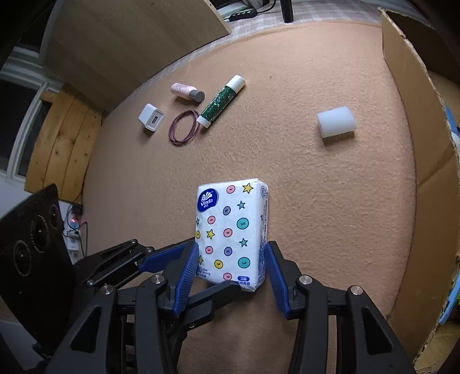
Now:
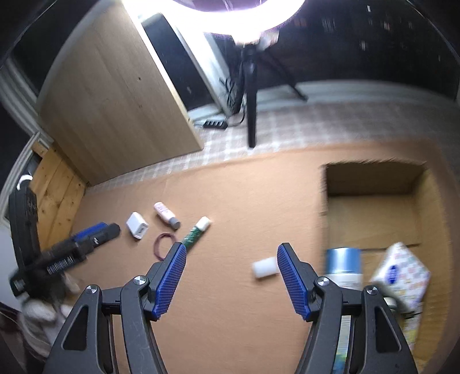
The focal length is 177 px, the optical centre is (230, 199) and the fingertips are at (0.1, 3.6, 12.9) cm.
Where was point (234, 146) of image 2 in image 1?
[268, 23]
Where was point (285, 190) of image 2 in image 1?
[341, 48]
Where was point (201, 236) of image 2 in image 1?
[233, 99]
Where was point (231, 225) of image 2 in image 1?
[275, 81]
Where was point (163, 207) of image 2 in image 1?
[182, 85]
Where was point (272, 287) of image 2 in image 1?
[348, 154]
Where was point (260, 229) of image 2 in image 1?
[316, 81]
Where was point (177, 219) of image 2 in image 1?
[200, 90]
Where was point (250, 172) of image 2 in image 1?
[291, 37]
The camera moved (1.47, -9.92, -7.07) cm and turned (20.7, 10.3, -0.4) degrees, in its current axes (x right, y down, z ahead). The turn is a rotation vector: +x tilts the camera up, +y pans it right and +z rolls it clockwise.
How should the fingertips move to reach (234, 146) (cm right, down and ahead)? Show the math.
Match in image 1: (268, 23)
Lens distortion: too large to triangulate
Depth by eye ≈ 34.6 cm
Right of the camera ≈ 0.9 cm
Down from the camera ≈ -10.6 cm
From the fingertips = (right, down, depth) - fingertips = (0.9, -10.6, 34.6) - (0.1, 3.6, 12.9) = (0.8, -14.2, 21.7) cm
Would the fingertips close on that exact spot? no
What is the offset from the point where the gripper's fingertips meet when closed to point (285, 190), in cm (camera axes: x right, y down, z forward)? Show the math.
Match in image 1: (341, 48)
Lens distortion: too large to triangulate
Depth by eye ≈ 25.1 cm
Right of the camera ≈ 8.1 cm
Down from the camera ≈ -1.2 cm
From the fingertips = (right, down, depth) - fingertips = (8.1, -1.2, 25.1) - (0.1, 3.6, 12.9) = (8.0, -4.8, 12.2) cm
Would the fingertips close on that exact spot? no
